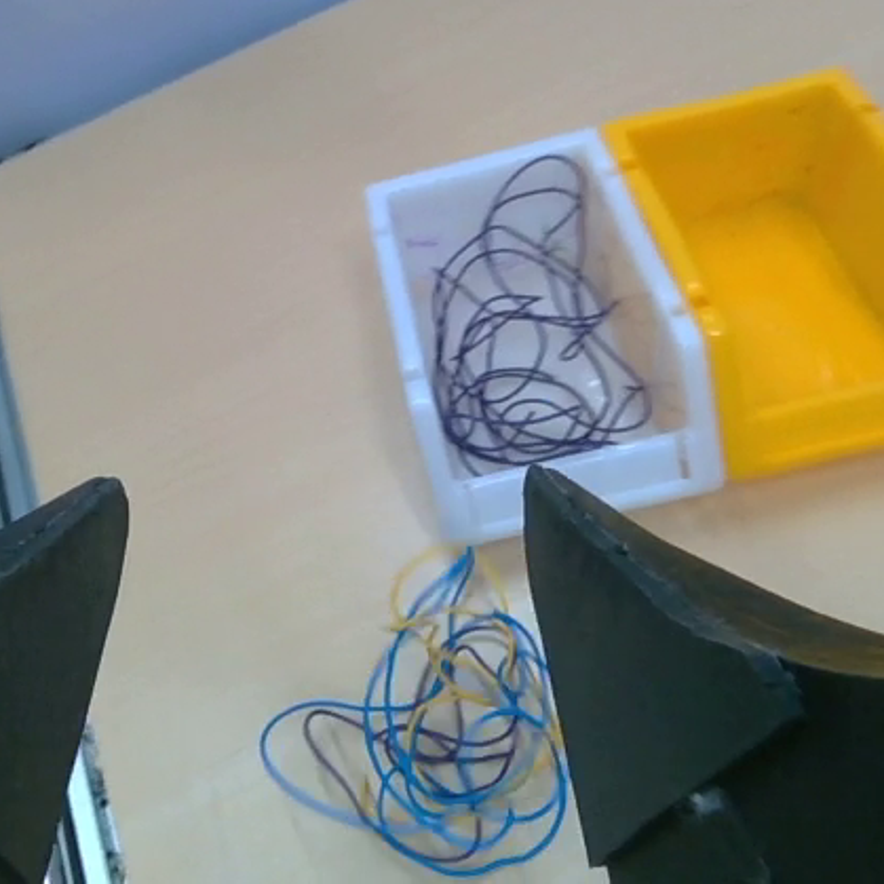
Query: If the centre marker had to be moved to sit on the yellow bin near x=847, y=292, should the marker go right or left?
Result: right
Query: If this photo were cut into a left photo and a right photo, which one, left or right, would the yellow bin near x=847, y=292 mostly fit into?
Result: right
